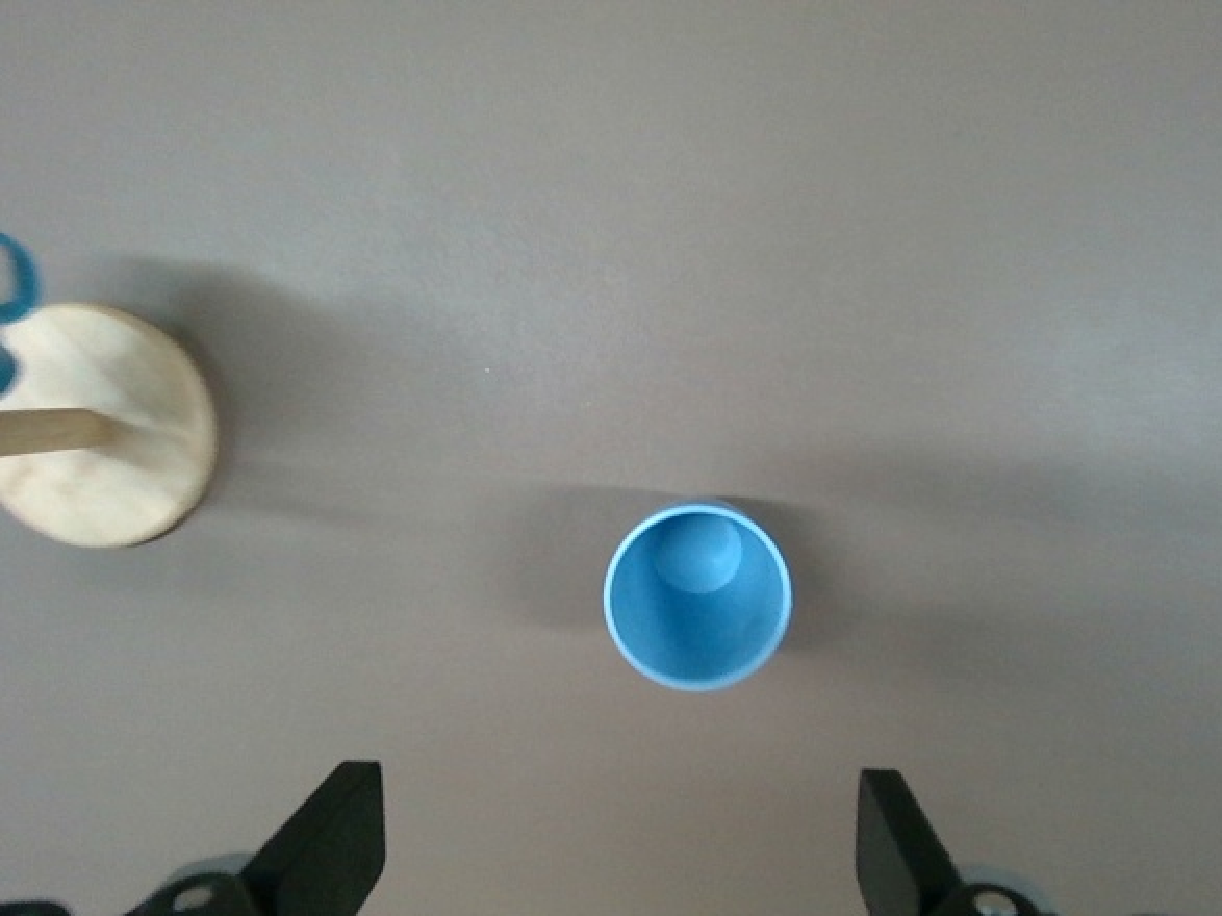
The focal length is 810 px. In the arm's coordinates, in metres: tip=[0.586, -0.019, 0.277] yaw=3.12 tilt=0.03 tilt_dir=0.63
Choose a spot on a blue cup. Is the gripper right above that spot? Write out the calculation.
Blue cup: at (696, 598)
Going straight down, the gripper lands at: (668, 566)
Offset right in the picture: about 0.014 m
Offset up in the picture: about -0.018 m
Picture right, in the arm's axes = (cos(yaw), sin(yaw)) = (cos(3.12), sin(3.12)) = (-1.000, 0.022)
Picture up, in the arm's axes = (-sin(yaw), cos(yaw)) = (-0.022, -1.000)
Move = offset right * picture right + offset up * picture up = 0.014 * (-1.000, 0.022) + (-0.018) * (-0.022, -1.000) = (-0.014, 0.018) m
New position = tip + move = (0.586, -0.019) + (-0.014, 0.018) = (0.572, -0.001) m
Length of the move = sqrt((-0.014)^2 + 0.018^2) = 0.023 m
Lined up (within 0.02 m)? 0.023 >= 0.02, so no
